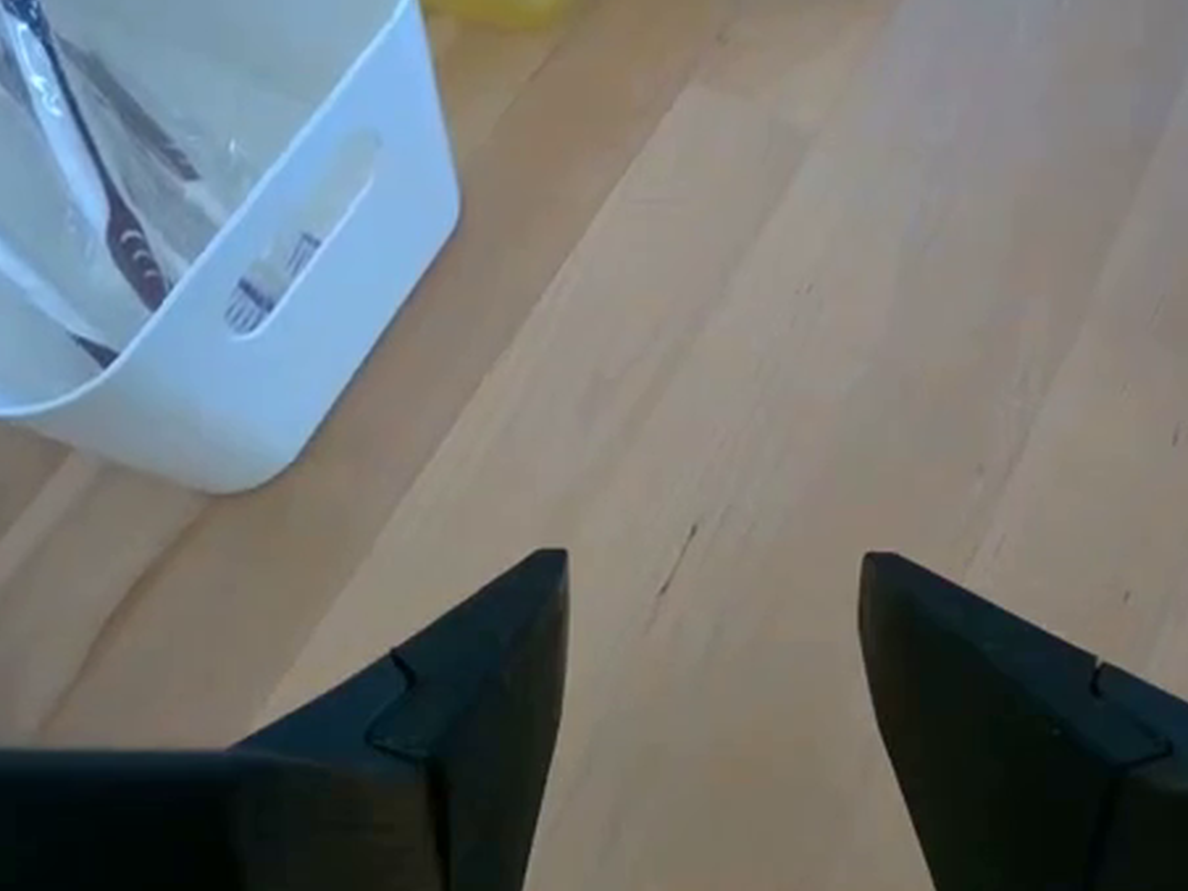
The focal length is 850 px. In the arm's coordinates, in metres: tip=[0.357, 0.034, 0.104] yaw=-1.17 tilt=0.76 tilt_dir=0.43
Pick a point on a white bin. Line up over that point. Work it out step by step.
White bin: at (277, 48)
Where the gripper would land: (688, 693)
Gap right in the image ≈ -0.118 m
Gap up in the image ≈ 0.179 m
Image right, in the arm's axes = (cos(yaw), sin(yaw)) = (cos(-1.17), sin(-1.17)) = (0.390, -0.921)
Image up, in the arm's axes = (-sin(yaw), cos(yaw)) = (0.921, 0.390)
Move = gap right × image right + gap up × image up = -0.118 × (0.390, -0.921) + 0.179 × (0.921, 0.390) = (0.119, 0.178) m
New position = tip + move = (0.357, 0.034) + (0.119, 0.178) = (0.476, 0.212) m
Length of the move = √(0.119² + 0.178²) = 0.214 m
Lined up already (within 0.02 m)? 0.214 ≥ 0.02, so no
